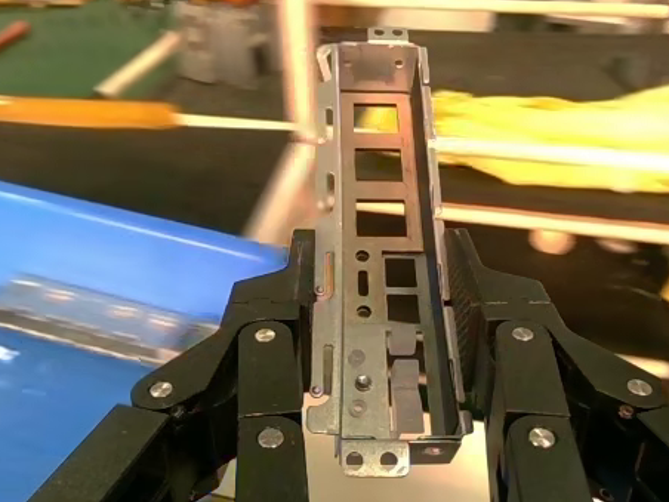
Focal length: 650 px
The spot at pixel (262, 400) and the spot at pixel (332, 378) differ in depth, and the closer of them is the spot at pixel (262, 400).
